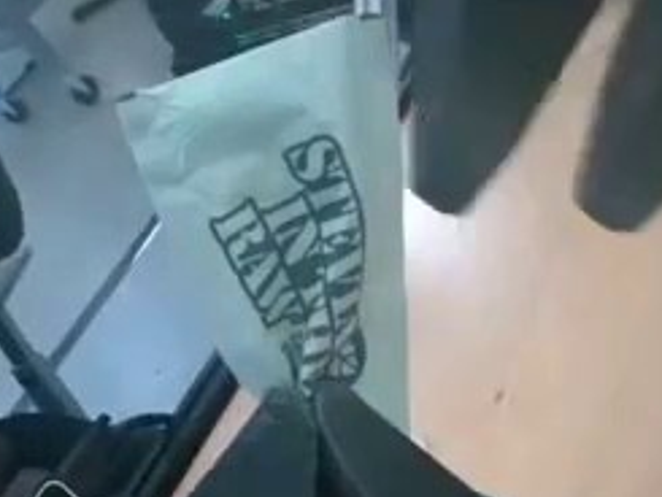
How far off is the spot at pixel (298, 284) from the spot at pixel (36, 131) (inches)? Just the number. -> 166.2
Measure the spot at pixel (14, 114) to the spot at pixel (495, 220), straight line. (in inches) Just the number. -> 159.1
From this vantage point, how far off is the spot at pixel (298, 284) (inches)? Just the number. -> 4.6
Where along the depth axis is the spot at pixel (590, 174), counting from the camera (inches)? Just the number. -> 4.8
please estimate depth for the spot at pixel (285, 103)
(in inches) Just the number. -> 4.6
